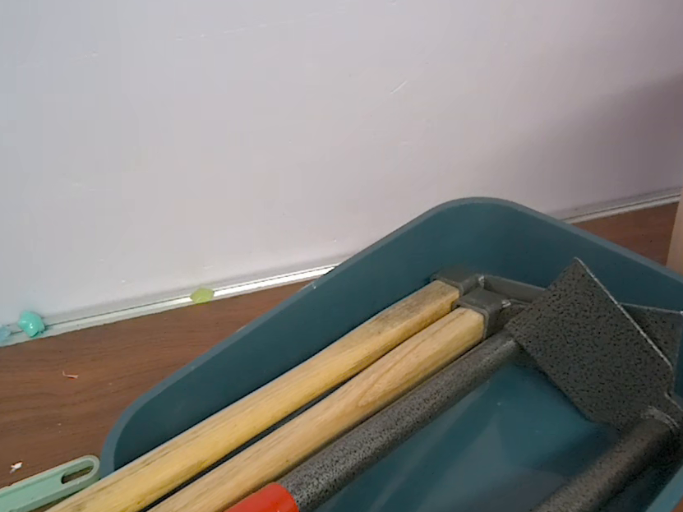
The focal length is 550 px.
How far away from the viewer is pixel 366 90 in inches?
19.12

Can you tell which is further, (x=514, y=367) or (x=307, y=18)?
(x=307, y=18)

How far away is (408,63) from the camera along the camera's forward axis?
18.95 inches

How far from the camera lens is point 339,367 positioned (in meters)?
0.353

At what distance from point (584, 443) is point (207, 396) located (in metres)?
0.251

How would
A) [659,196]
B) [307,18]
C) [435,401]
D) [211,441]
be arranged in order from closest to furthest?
[211,441], [435,401], [307,18], [659,196]

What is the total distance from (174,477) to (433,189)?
0.364 m

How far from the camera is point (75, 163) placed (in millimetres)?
461

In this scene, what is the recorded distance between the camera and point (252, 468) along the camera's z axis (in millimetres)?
271

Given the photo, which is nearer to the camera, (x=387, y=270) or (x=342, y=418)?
(x=342, y=418)

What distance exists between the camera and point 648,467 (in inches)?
12.37

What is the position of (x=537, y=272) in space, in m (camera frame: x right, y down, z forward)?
(0.151, 0.016, 0.440)

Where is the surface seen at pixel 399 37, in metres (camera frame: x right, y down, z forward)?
(0.043, -0.148, 0.469)

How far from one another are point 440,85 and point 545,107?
103mm

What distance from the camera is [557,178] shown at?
0.573m

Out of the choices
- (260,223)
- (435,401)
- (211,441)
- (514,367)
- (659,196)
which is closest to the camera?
(211,441)

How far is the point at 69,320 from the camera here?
51.8 centimetres

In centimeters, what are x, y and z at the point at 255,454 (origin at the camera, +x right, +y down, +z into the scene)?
(-4.6, 9.8, 27.8)

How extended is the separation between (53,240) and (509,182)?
42.0cm

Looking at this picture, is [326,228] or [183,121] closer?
[183,121]

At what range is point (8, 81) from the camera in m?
0.424

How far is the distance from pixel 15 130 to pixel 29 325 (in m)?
0.164

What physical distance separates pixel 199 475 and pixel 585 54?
443 millimetres
